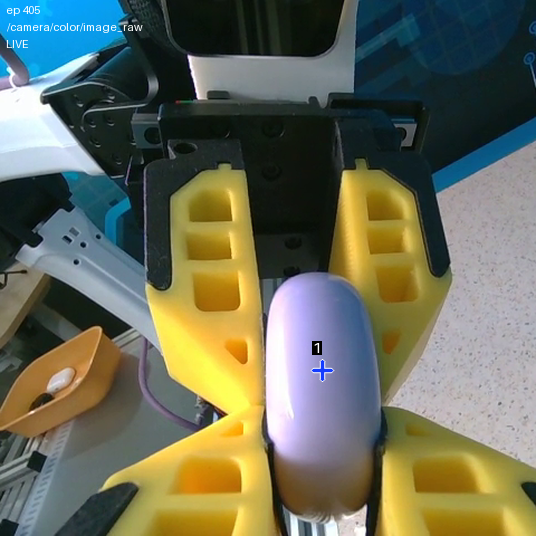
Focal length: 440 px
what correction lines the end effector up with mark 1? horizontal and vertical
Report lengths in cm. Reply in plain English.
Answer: Pointing the fingers straight at mark 1 calls for a shift of 0.1 centimetres to the left and 2.7 centimetres up.
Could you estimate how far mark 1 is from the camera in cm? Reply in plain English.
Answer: Looking through the camera, mark 1 is about 7.1 centimetres away.
